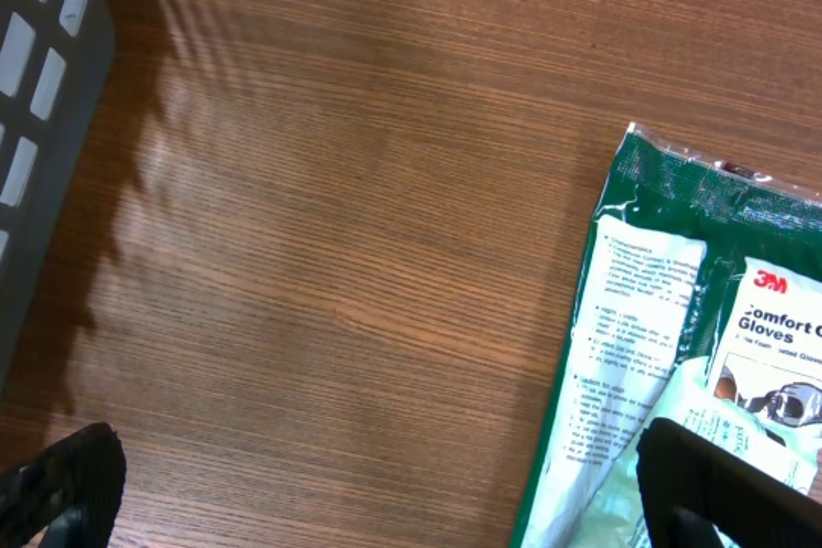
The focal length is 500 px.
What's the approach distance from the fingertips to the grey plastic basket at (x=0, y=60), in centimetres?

10.8 centimetres.

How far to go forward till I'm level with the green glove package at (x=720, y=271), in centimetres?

14.1 centimetres.

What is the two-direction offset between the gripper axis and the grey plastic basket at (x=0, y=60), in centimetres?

Left: 12.7 centimetres, up: 6.5 centimetres.

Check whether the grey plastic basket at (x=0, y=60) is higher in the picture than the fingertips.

Yes.

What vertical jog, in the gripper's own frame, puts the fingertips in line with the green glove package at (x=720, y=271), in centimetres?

Down: 3.0 centimetres.

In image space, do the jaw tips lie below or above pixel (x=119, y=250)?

Below.

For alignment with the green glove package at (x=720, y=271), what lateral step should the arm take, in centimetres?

Right: 16.3 centimetres.

